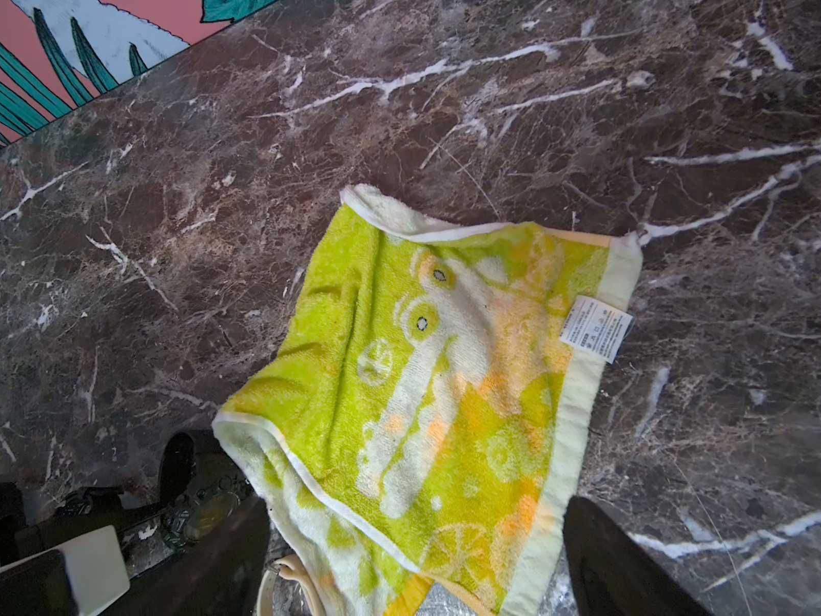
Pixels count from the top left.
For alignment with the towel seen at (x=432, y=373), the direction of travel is right.
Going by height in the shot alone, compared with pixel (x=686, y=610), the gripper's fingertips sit higher.
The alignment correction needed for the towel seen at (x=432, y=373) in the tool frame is 12 millimetres to the right and 49 millimetres down.
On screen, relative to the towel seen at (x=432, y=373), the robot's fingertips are lower.
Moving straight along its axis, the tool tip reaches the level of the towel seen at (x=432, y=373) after 131 millimetres.
